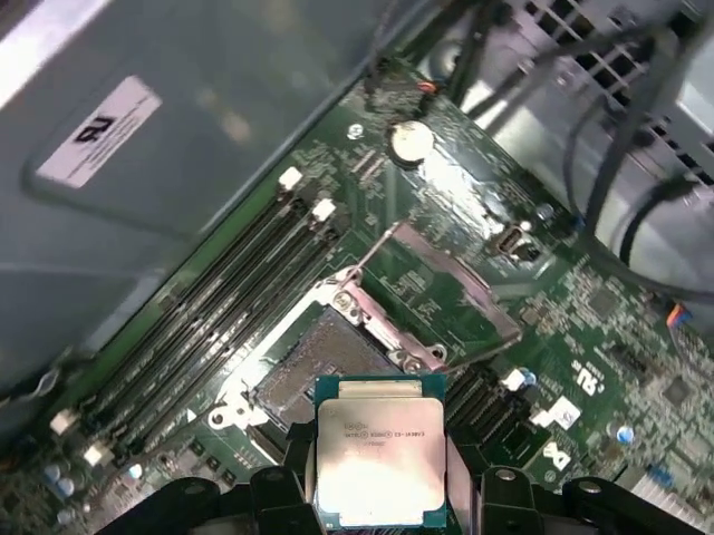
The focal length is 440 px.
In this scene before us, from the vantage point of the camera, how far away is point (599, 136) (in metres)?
0.23

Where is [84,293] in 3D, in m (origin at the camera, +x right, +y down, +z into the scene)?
(-0.102, 0.008, 0.163)

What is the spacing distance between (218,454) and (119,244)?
4.52 inches

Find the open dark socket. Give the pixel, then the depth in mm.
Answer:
(307,369), 210 mm

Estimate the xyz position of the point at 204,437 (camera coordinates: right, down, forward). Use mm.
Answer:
(-74, 79, 212)

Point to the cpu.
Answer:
(378, 457)

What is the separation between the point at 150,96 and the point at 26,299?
0.250ft

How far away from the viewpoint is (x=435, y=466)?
0.14 m

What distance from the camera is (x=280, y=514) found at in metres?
0.09

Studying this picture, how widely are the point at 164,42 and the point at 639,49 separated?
7.86 inches

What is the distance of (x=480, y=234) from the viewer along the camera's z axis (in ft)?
0.71

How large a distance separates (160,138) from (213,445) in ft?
0.49

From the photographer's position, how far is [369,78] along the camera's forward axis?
0.22 metres

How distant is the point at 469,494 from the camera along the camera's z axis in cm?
11.1

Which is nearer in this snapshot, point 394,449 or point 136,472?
point 394,449

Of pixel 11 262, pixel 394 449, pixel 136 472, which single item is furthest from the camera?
pixel 136 472

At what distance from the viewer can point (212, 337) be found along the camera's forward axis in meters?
0.21

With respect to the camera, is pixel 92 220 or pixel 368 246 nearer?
pixel 92 220

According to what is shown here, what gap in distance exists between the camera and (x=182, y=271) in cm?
21.2
